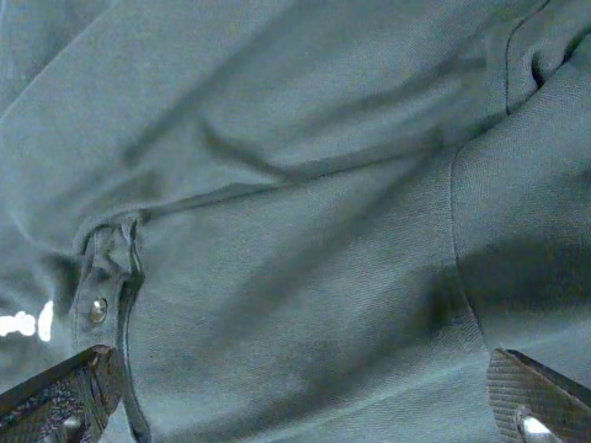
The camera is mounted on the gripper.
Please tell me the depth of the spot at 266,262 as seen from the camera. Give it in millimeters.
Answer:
205 mm.
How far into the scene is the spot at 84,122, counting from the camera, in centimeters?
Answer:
21.8 cm.
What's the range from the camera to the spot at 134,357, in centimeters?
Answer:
20.8 cm.
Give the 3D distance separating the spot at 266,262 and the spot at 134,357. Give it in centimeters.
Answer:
8.4 cm.
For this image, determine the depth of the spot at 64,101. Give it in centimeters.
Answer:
21.8 cm.
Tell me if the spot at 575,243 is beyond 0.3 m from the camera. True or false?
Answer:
False.
